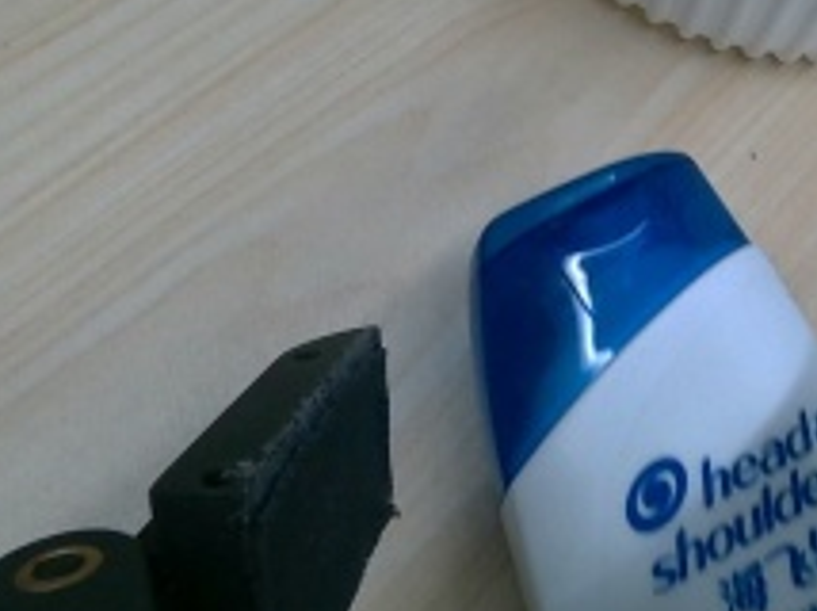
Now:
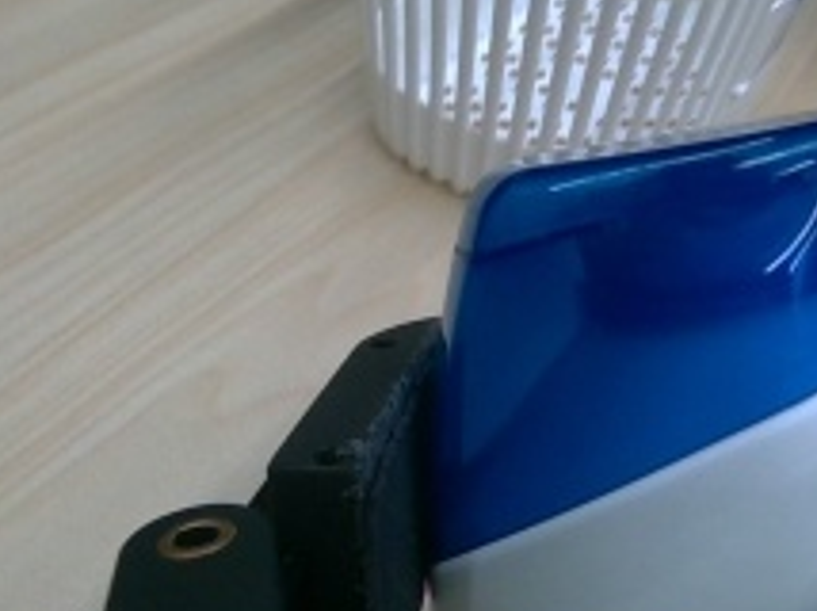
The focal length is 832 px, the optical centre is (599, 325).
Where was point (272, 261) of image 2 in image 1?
[358, 86]
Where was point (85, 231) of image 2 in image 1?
[112, 18]
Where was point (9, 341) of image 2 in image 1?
[4, 172]
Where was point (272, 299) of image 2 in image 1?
[354, 143]
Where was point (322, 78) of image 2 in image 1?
out of view
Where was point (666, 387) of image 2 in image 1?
moved
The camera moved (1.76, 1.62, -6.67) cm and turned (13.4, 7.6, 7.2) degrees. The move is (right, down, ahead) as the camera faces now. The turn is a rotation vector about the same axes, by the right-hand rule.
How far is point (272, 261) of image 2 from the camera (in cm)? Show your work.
Match in image 1: (358, 86)
Lens distortion: small
Corrected for the turn = (358, 86) rotated by (-13.4, -7.6, -7.2) degrees = (227, 319)
Disparity in y = 319 - 261 = 58 px
Pixels from centre = 319 - 325 = -6 px
Depth = (focal length * move down - pixels from centre * move ahead) / disparity = (832 * 1.62 - (-6) * (-6.67)) / 58 = (1347.84 - 40.02) / 58 = 1307.82 / 58 = 22.5 cm
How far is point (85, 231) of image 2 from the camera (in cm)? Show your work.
Match in image 1: (112, 18)
Lens distortion: small
Corrected for the turn = (112, 18) rotated by (-13.4, -7.6, -7.2) degrees = (-44, 278)
Disparity in x = -44 - 85 = -129 px
Pixels from centre = -44 - 599 = -643 px
Depth = (focal length * move right - pixels from centre * move ahead) / disparity = (832 * 1.76 - (-643) * (-6.67)) / (-129) = (1464.32 - 4288.81) / (-129) = -2824.49 / (-129) = 21.9 cm
